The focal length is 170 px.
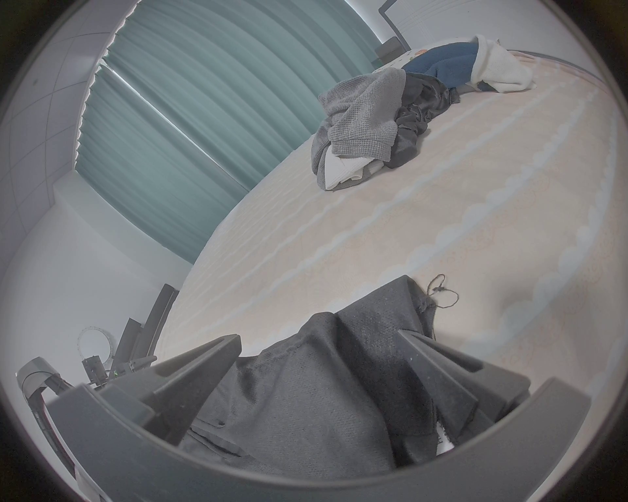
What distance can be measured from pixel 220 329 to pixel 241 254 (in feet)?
0.670

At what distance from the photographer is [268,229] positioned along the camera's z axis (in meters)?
0.384

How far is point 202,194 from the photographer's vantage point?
1475 mm

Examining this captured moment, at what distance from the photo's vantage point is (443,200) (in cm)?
13.0

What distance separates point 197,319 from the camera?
39.3 centimetres

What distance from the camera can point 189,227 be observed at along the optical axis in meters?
1.744

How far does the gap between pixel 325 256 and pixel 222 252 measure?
0.548 meters

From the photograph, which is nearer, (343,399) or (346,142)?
(343,399)

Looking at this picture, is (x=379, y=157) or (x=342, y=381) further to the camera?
(x=379, y=157)

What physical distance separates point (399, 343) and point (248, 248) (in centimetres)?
39.3

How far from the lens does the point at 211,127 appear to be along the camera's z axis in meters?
1.058

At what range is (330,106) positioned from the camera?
0.227m

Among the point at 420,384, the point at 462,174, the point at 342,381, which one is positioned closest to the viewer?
the point at 420,384

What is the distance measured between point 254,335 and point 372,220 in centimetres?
20.1

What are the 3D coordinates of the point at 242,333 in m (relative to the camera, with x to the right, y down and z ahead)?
(-0.101, 0.118, 0.218)

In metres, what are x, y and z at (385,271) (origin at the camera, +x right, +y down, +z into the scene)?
(0.061, 0.017, 0.135)

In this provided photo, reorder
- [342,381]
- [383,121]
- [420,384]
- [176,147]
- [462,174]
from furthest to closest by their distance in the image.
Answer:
1. [176,147]
2. [383,121]
3. [462,174]
4. [342,381]
5. [420,384]

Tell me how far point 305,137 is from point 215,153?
79.1 centimetres

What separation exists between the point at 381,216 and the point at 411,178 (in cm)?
6.4

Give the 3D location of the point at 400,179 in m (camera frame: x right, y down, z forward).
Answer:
(0.108, -0.089, 0.186)

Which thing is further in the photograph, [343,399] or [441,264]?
[441,264]

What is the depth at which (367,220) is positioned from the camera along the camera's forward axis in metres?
0.185

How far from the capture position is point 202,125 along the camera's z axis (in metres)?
1.036
